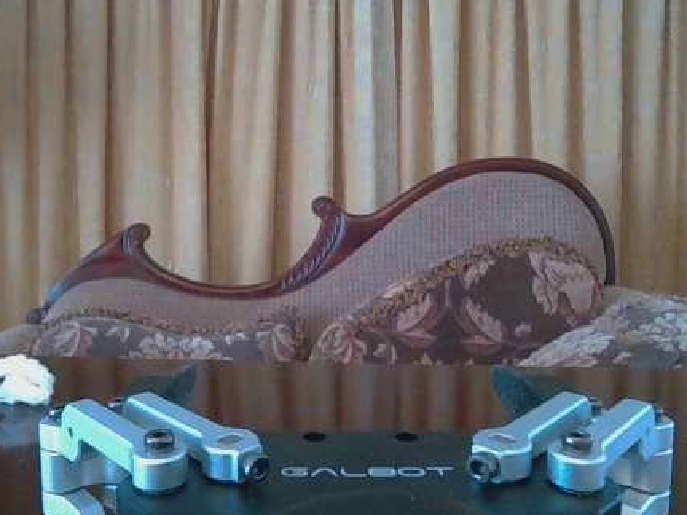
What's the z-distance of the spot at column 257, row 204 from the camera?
About 91.9 in
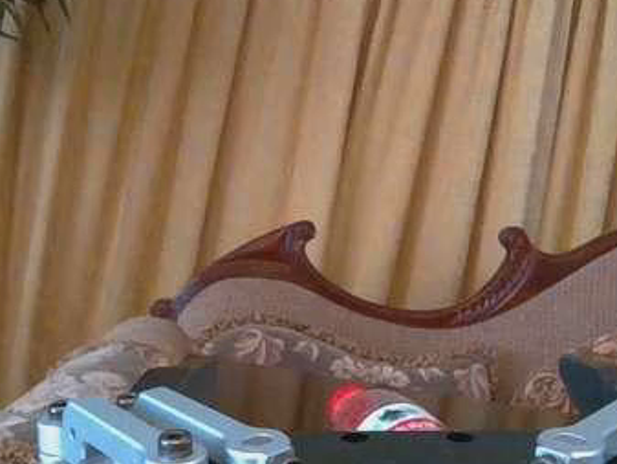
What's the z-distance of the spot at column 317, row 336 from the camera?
About 66.1 in
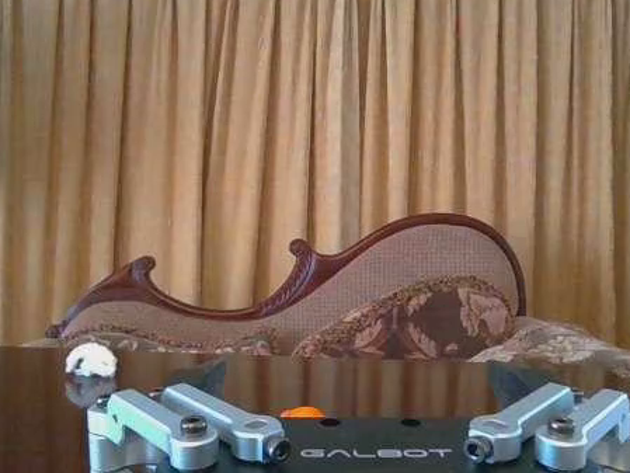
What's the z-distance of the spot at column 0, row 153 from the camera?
About 100.4 in
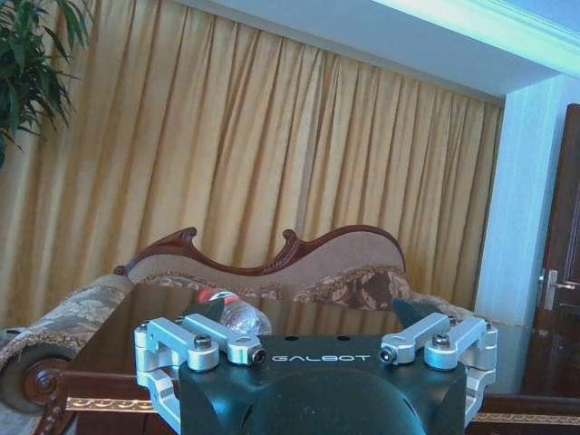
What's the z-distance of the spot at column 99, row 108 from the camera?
About 89.5 in
